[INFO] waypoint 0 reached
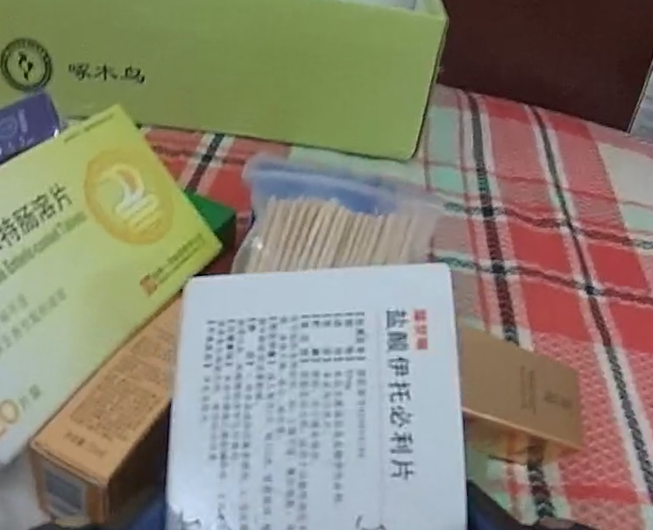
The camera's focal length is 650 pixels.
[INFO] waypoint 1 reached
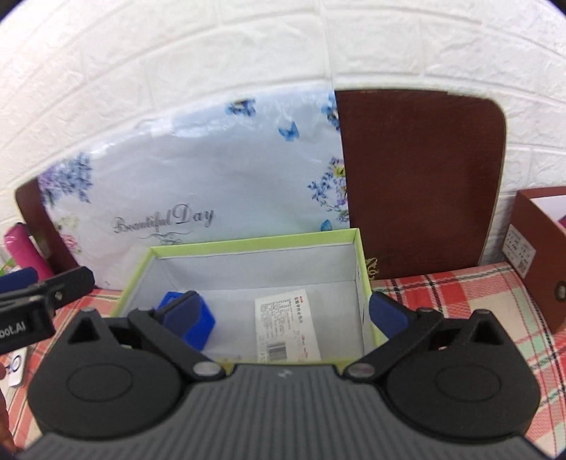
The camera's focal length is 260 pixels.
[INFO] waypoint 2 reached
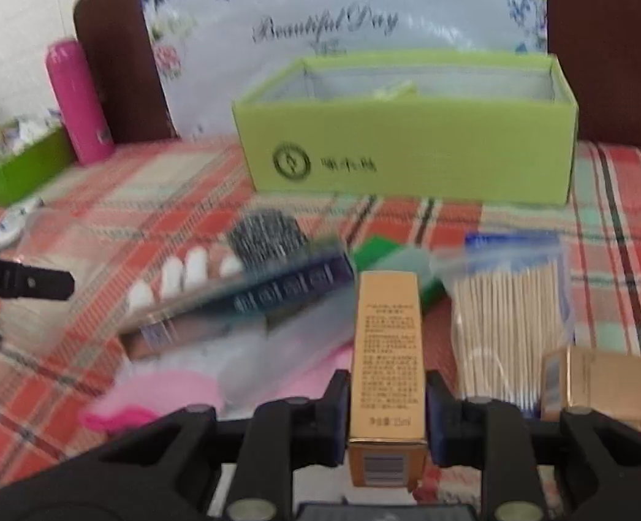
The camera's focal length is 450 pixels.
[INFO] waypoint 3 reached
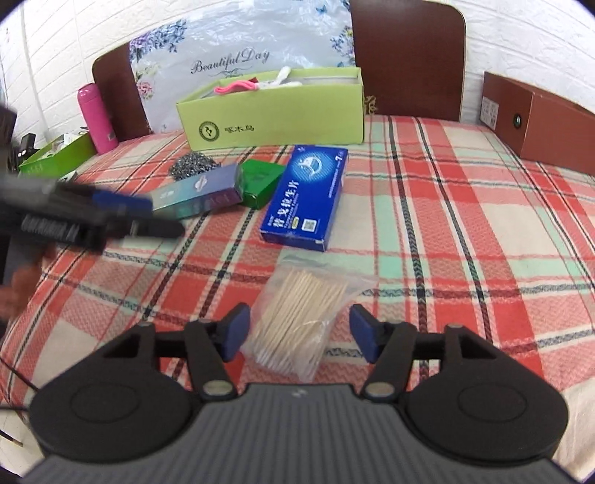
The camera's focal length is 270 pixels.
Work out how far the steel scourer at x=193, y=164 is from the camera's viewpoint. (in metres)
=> 0.304 m
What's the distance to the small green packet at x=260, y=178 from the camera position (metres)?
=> 0.289 m
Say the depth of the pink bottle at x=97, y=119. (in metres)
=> 0.512 m
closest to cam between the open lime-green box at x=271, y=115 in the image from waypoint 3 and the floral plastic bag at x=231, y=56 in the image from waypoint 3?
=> the open lime-green box
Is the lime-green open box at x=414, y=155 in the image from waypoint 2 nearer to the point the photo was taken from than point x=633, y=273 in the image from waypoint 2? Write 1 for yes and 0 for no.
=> 0
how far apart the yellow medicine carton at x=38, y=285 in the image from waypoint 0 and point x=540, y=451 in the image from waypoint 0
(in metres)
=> 0.170 m
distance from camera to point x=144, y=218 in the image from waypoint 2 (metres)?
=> 0.433 m
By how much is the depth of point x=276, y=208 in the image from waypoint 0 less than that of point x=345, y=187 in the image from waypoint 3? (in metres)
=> 0.064 m
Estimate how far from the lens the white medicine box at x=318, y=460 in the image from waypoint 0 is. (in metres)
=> 0.127 m
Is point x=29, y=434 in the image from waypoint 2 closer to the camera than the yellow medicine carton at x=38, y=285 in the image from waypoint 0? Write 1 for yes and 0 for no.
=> 0
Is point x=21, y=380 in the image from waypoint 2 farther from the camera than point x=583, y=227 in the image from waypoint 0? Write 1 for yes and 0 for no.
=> 0
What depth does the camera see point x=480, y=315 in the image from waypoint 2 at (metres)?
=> 0.210 m
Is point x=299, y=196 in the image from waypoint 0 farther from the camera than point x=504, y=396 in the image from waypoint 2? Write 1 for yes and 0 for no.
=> 1
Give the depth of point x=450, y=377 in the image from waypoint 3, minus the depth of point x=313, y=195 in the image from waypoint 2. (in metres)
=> -0.350 m
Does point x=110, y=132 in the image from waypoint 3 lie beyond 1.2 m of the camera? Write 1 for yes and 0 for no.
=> 0
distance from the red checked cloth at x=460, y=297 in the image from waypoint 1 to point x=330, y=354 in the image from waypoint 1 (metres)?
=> 0.183 m
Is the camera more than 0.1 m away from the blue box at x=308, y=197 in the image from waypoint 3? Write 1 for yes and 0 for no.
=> 1
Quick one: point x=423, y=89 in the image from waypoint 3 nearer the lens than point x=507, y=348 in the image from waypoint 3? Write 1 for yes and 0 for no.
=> 0
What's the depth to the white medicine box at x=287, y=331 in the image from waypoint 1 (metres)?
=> 0.286 m
